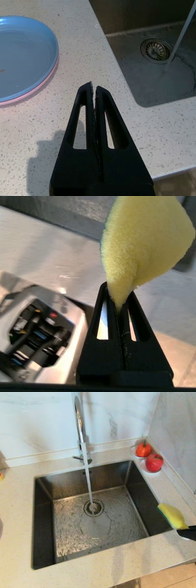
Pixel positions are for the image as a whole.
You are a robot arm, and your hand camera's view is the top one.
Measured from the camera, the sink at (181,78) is 0.65 m away.
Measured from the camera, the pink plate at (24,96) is 0.28 m away.
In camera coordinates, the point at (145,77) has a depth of 0.64 m.
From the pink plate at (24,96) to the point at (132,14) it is 0.52 m.
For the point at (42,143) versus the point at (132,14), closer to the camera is the point at (42,143).
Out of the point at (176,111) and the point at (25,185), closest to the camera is the point at (25,185).
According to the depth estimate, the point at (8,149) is 0.26 m from the camera.
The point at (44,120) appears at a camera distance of 0.29 m.
